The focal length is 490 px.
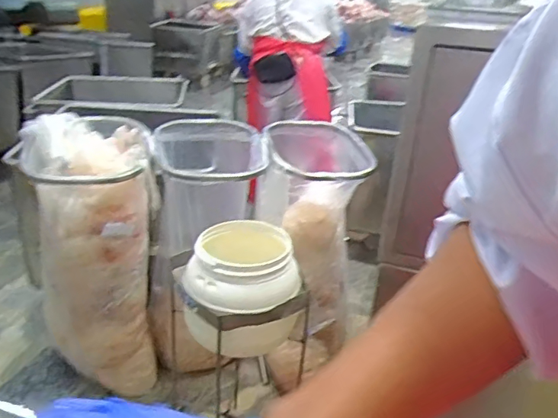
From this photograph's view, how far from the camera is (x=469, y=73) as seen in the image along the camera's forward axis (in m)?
0.798

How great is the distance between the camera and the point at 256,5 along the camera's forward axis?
7.418ft

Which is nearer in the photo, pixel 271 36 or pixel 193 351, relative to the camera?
pixel 193 351

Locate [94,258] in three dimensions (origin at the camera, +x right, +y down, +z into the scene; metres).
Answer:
(-0.483, 0.128, 1.270)

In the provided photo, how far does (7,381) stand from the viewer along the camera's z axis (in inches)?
62.23

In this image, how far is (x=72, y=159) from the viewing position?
121.2 cm

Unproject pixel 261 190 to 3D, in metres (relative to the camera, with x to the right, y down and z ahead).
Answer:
(-0.049, -0.051, 1.330)

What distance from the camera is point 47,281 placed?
1.268 meters

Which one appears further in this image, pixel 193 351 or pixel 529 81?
pixel 193 351

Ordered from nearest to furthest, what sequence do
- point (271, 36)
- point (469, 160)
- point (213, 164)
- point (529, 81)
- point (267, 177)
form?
1. point (529, 81)
2. point (469, 160)
3. point (267, 177)
4. point (213, 164)
5. point (271, 36)

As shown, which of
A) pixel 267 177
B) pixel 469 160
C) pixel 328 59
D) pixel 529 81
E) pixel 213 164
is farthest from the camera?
pixel 328 59

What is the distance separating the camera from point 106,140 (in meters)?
1.351

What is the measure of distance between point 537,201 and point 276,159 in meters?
1.108

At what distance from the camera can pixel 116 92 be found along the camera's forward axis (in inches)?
100.74

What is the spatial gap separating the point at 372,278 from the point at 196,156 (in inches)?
44.57

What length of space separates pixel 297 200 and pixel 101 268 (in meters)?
0.575

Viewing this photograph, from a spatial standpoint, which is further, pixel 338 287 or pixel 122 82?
pixel 122 82

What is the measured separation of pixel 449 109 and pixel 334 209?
0.639 m

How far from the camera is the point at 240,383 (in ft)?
5.366

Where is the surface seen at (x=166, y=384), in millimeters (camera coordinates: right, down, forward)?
(-374, 581, 1617)

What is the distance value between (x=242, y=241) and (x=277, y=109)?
1.309 meters

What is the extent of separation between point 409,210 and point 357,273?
4.426 ft

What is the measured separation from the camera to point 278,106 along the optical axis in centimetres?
238.2
